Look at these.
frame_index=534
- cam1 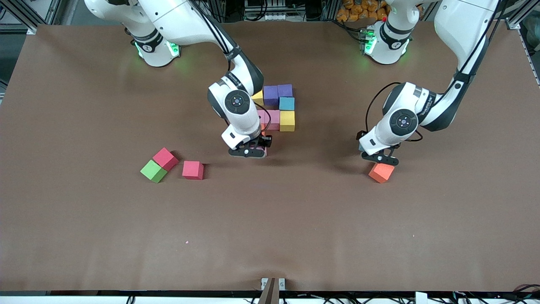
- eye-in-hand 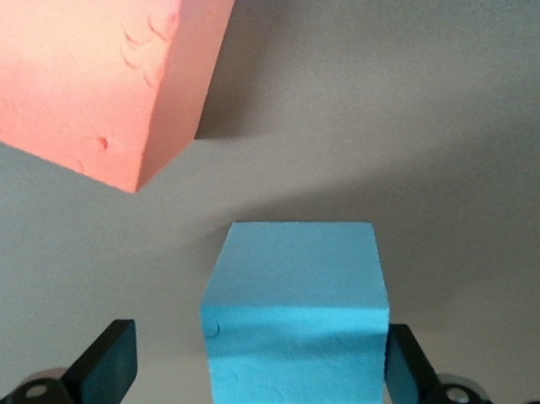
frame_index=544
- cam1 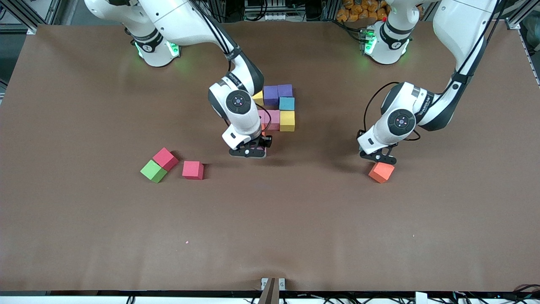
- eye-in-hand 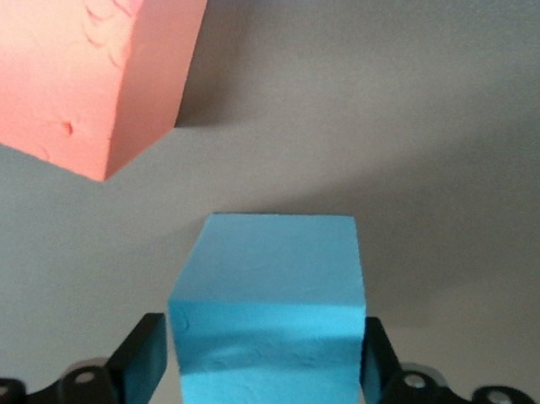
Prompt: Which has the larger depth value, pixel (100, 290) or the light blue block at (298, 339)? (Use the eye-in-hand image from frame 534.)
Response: pixel (100, 290)

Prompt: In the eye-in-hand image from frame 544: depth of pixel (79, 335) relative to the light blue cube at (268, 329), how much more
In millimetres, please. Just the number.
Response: 95

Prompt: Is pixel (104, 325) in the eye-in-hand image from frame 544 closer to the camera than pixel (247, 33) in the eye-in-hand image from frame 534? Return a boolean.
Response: false

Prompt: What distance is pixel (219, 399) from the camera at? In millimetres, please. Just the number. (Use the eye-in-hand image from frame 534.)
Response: 152

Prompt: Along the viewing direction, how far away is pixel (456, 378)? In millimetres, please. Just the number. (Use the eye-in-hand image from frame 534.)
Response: 113

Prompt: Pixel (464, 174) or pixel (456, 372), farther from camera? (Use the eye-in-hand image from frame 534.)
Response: pixel (456, 372)

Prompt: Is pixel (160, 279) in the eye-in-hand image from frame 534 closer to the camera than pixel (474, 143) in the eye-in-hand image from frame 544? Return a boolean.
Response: false

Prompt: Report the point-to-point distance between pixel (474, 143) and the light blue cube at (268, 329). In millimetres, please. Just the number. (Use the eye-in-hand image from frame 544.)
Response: 105

